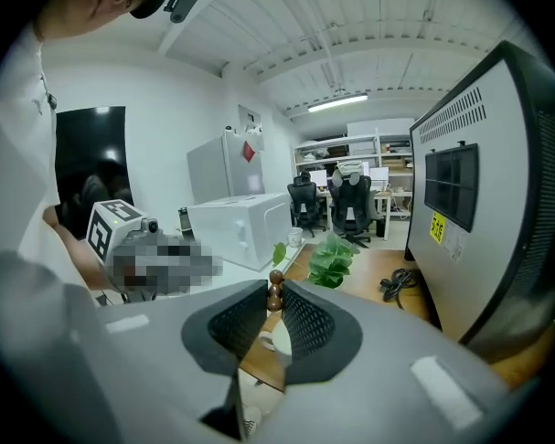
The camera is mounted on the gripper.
1. Give the depth of the cup at [278, 337] relative to the camera. Measure in meters. Number only.
0.21
2. From where the camera is, is the spot at [253, 177] the more distant one compared to the spot at [378, 195]? Yes or no?
No.
3. How far are the cup at [278, 337] and the spot at [253, 177] from each other? Measure in meters. Number only.
1.26
4. How far would I have to move to get from the spot at [169, 117] to the spot at [272, 108] in a straight line? Measure in meters. Number only.
1.98
5. Less than 1 m between the lens and the spot at [272, 108]? Yes or no?
No.
